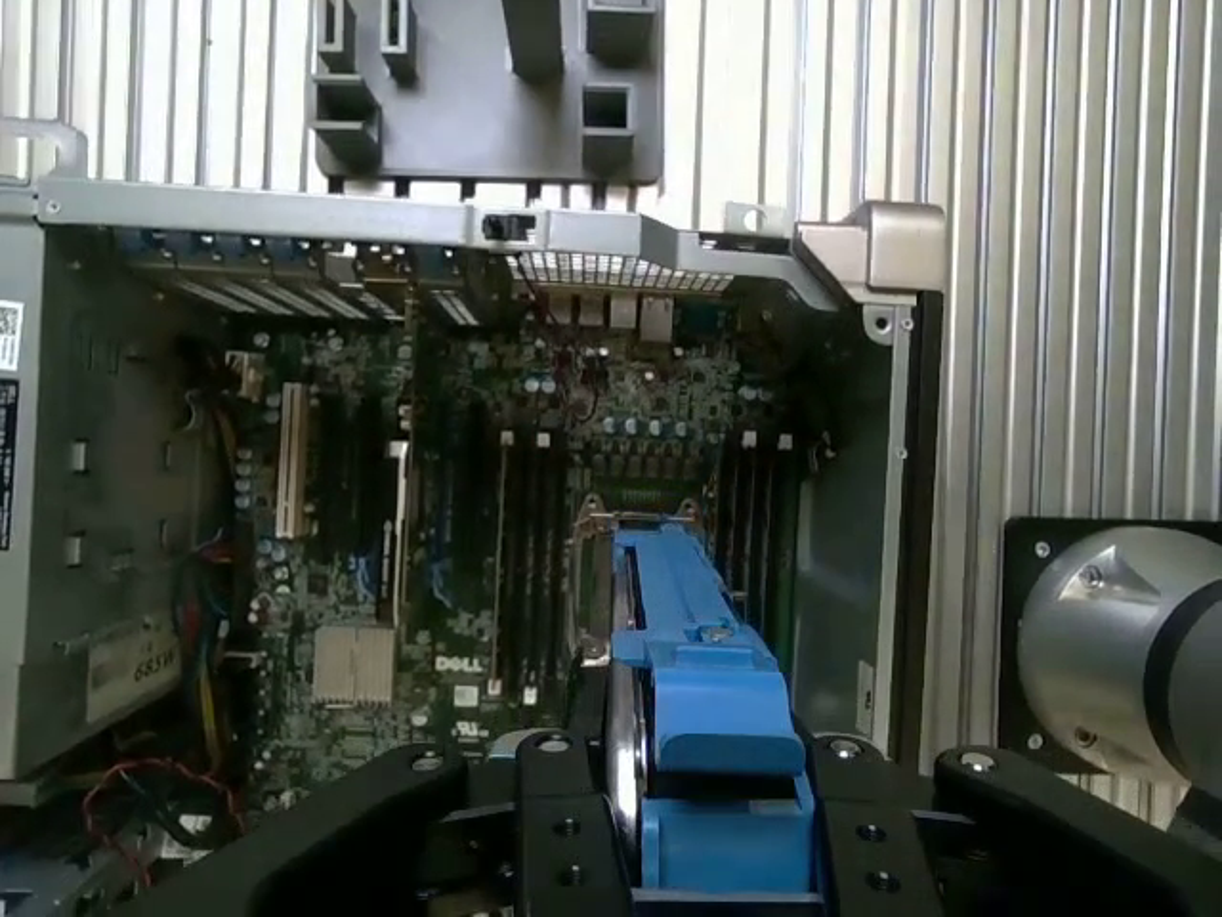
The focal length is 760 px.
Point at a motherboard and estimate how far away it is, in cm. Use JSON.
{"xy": [422, 457], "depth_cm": 38.4}
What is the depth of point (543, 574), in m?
0.436
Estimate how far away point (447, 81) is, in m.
0.445
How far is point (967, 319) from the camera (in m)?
0.469
